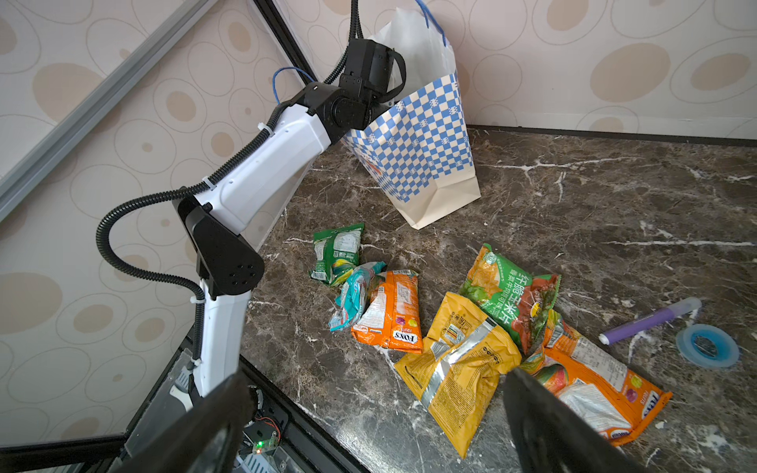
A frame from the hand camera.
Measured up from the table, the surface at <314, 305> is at 0 millimeters.
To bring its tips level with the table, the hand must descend 413 millimeters.
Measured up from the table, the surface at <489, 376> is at 48 millimeters.
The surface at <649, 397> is 29 millimeters above the table.
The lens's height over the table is 513 millimeters.
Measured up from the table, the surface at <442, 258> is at 0 millimeters.
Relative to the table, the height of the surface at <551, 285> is 32 millimeters.
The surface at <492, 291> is 40 millimeters above the table.
